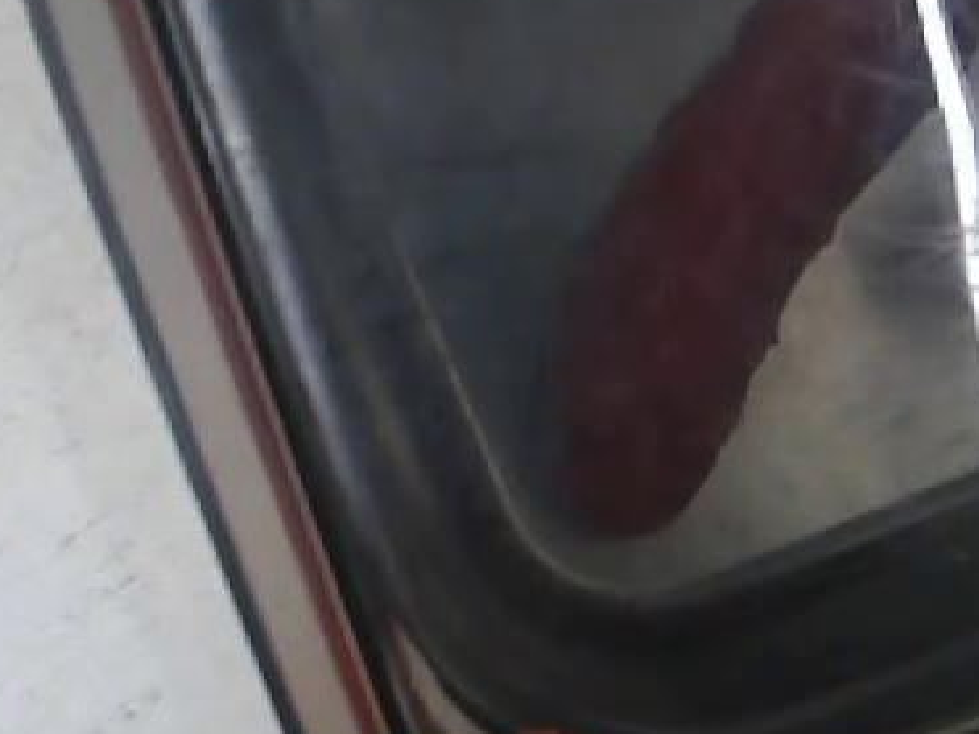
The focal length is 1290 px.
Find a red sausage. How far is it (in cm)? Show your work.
Location: (748, 175)
Edge pixels: (640, 161), (809, 265)
Size in the image = sqrt((809 - 640)^2 + (265 - 161)^2) = 198 px
True size ≈ 2.8 cm
Depth = focal length * true size / size in the image = 1290 * 2.8 / 198 = 18.2 cm
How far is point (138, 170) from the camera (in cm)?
18.8
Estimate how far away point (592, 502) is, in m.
0.191
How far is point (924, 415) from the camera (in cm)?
19.3
